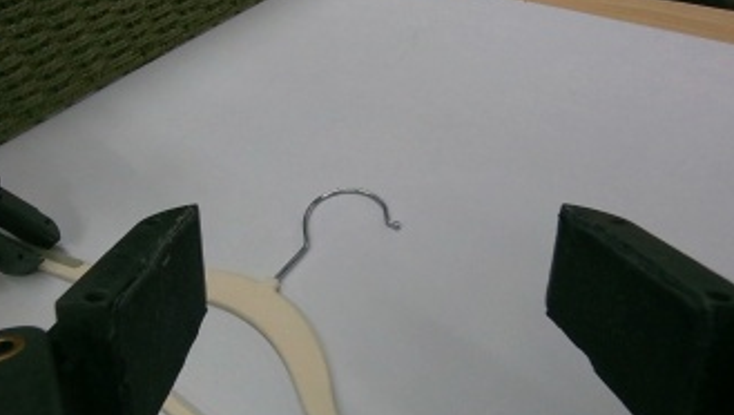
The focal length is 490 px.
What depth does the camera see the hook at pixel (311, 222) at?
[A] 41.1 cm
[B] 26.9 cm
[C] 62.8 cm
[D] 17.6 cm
[B] 26.9 cm

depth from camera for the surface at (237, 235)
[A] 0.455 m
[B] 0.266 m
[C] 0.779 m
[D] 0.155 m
[B] 0.266 m

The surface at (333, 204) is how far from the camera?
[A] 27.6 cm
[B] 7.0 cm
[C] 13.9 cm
[A] 27.6 cm

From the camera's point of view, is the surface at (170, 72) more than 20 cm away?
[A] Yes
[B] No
[A] Yes

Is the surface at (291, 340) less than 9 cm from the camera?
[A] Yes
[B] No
[B] No

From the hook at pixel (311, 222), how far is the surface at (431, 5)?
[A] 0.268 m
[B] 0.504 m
[A] 0.268 m

